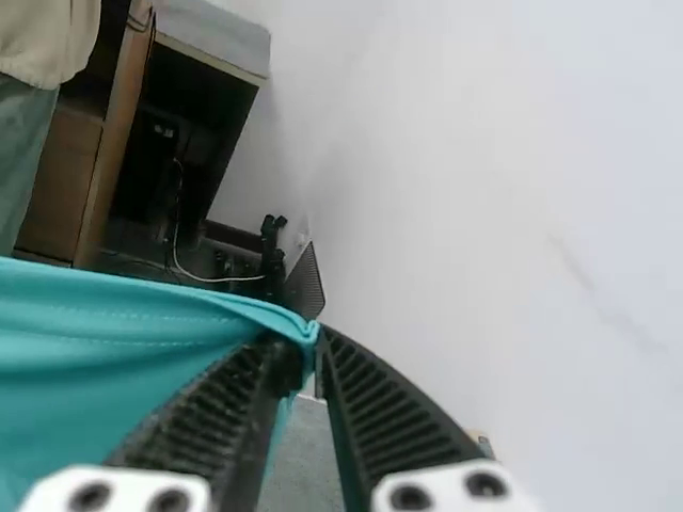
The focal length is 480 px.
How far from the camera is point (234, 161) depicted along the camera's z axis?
1.671 metres

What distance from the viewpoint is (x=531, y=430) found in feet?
1.820

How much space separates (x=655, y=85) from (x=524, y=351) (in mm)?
324

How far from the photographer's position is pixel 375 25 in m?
1.266

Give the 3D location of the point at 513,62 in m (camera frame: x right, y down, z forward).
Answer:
(0.266, -0.281, 0.729)

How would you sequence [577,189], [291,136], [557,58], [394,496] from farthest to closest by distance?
[291,136], [557,58], [577,189], [394,496]

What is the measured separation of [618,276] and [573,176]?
0.461 ft

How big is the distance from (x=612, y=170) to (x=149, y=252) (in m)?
1.505

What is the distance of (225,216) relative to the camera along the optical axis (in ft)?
5.944

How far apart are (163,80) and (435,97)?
970mm

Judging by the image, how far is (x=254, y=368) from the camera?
106mm

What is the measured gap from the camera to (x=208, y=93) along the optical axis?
5.127 ft

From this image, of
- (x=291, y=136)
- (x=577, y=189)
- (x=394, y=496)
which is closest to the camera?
(x=394, y=496)

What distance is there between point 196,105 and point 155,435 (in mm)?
1645

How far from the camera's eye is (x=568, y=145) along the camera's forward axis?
0.597m

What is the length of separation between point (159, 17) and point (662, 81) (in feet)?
4.071

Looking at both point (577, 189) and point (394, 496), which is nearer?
point (394, 496)

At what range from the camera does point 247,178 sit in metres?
1.710

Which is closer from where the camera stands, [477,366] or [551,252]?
[551,252]

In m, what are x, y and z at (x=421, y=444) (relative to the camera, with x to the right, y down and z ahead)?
(0.015, 0.035, 0.086)

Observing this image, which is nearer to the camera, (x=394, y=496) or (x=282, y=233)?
(x=394, y=496)

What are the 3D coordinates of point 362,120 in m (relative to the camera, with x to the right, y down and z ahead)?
(0.066, -0.327, 1.221)

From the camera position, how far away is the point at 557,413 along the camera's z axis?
0.529m
